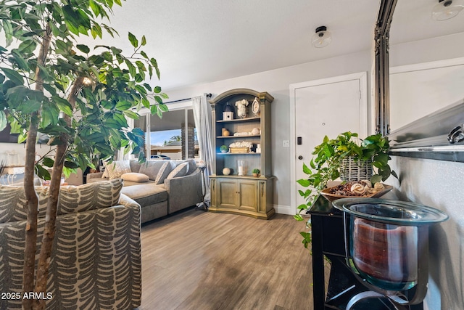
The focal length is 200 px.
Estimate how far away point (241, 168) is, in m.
3.51
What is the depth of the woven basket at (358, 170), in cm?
101.8
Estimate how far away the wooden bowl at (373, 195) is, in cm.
82.9
